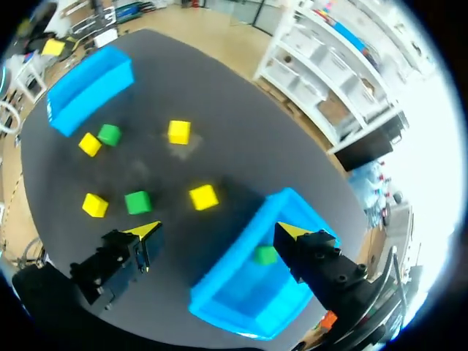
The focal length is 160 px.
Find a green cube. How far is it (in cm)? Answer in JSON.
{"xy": [139, 204], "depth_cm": 19.8}
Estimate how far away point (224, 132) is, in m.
0.293
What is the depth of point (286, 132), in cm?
32.7
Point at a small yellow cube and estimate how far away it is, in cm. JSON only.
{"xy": [179, 128], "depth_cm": 24.5}
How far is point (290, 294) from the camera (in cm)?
21.1
